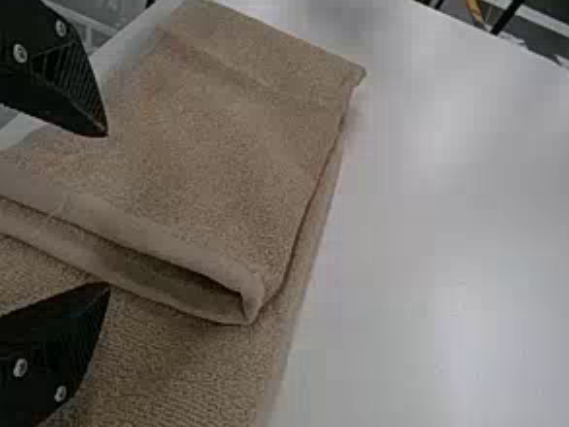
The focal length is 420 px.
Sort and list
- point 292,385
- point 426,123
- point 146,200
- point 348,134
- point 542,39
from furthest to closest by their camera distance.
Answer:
point 542,39
point 426,123
point 348,134
point 146,200
point 292,385

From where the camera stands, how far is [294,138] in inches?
12.76

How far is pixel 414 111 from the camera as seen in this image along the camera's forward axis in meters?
0.446

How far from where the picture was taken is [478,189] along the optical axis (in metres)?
0.387

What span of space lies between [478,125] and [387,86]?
4.36 inches

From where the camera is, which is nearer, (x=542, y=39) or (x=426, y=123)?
(x=426, y=123)

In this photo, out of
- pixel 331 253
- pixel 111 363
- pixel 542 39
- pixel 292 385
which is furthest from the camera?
pixel 542 39

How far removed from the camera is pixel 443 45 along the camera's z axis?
616mm

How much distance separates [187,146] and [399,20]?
47.6cm

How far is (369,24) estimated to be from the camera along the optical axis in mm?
574

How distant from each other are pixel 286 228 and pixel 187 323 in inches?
3.38

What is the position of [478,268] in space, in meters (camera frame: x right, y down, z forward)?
(0.141, 0.040, 0.315)

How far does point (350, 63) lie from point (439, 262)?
0.225 meters

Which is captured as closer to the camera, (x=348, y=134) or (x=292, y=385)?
(x=292, y=385)

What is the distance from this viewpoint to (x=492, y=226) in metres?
0.356

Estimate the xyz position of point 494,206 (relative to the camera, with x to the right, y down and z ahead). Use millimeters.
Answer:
(182, -6, 376)

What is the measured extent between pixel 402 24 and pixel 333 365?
1.815ft

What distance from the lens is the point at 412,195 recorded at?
34.7 cm

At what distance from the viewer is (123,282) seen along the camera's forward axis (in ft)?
0.668

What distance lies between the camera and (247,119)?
0.325 meters

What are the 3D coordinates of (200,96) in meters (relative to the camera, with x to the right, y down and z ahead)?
(-0.066, -0.092, 0.327)

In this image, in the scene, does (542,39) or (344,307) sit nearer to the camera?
(344,307)

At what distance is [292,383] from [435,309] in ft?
0.378
